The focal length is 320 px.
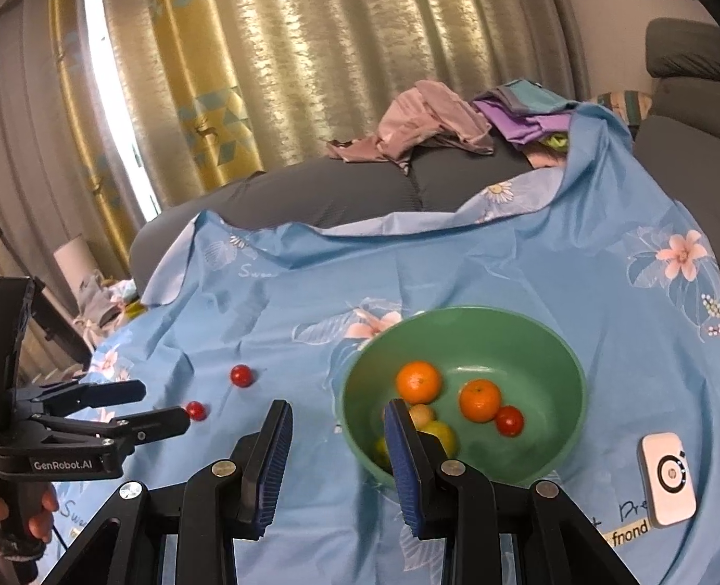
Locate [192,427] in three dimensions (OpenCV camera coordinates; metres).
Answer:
(-0.215, 0.171, 0.345)

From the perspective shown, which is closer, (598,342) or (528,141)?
(598,342)

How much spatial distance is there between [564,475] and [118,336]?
0.837m

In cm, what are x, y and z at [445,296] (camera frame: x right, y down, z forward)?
(12.2, 0.5, 44.8)

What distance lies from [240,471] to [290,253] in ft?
2.003

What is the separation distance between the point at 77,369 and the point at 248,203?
1.503 m

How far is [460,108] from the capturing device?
0.550 metres

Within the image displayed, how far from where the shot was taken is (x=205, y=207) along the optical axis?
27.59 inches

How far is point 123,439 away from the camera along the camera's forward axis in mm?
118

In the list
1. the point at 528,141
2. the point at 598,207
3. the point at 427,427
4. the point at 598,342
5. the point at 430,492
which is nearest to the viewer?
the point at 430,492

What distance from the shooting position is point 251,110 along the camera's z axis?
3.151 ft

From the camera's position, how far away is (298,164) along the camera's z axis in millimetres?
745

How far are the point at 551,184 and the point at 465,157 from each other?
0.195 metres

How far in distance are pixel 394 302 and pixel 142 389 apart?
0.349 meters

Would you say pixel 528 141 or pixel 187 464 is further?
pixel 528 141

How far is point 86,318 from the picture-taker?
0.654 metres

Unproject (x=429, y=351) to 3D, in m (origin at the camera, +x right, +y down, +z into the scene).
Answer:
(0.074, 0.061, 0.329)

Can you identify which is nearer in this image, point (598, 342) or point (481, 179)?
point (598, 342)

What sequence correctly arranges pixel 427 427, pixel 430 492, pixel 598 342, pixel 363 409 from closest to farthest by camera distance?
pixel 430 492
pixel 427 427
pixel 363 409
pixel 598 342

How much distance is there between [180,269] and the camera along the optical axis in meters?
0.693

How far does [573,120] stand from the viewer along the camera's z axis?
0.484 meters

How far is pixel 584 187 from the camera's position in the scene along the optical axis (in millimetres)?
513

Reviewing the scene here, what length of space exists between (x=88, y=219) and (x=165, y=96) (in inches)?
24.68
